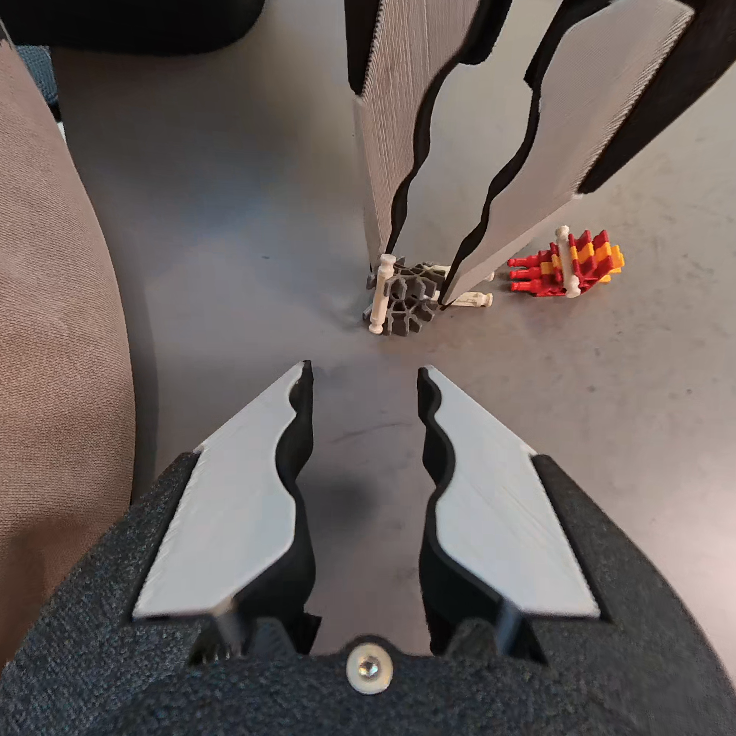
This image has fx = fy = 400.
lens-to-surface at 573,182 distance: 0.125 metres.
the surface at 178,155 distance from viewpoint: 0.216 metres.
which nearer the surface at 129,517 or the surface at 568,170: The surface at 129,517.
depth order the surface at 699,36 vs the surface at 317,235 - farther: The surface at 317,235.
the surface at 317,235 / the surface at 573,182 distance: 0.116 metres.
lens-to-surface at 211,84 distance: 0.232 metres.
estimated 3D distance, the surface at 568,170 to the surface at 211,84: 0.200 metres.
